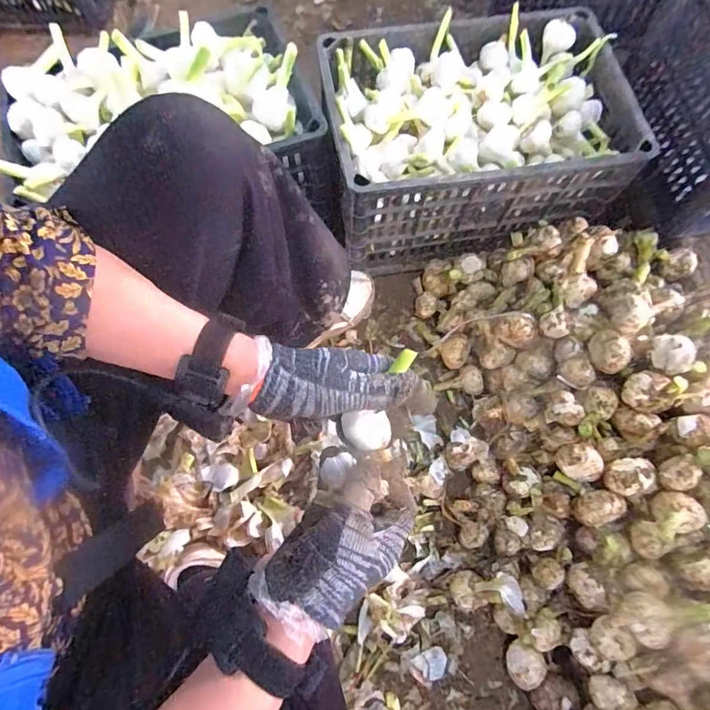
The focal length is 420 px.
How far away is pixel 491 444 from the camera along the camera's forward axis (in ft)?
2.049

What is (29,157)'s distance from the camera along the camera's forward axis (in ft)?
1.944

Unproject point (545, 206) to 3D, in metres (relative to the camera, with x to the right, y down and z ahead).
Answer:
(0.300, -0.233, 0.686)

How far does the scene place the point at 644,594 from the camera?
489mm

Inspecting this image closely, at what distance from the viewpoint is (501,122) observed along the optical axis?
2.127 ft

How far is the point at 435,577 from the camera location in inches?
23.51

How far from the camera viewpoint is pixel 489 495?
1.968ft

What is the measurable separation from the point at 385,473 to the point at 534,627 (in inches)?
15.89

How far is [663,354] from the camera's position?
1.780ft

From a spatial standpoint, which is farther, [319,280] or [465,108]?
[465,108]

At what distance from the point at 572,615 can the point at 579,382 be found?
30.5 cm

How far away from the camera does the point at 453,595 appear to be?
0.574 meters

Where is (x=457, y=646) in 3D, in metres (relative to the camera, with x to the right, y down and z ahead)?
(0.142, 0.406, 0.569)

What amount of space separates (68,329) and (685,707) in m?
0.703

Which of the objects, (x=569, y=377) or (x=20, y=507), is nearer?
(x=20, y=507)

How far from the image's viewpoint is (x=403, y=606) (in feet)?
1.848

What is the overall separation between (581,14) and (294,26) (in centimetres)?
61.4

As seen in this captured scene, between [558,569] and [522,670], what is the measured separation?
137 millimetres

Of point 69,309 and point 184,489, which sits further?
point 184,489

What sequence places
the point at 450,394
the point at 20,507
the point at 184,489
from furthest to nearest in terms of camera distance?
the point at 450,394 → the point at 184,489 → the point at 20,507

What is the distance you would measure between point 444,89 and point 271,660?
0.762m

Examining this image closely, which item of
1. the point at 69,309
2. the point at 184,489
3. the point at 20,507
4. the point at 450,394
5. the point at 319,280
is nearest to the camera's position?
the point at 20,507

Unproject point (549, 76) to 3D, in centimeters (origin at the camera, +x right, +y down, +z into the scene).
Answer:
(29.8, -42.5, 67.3)
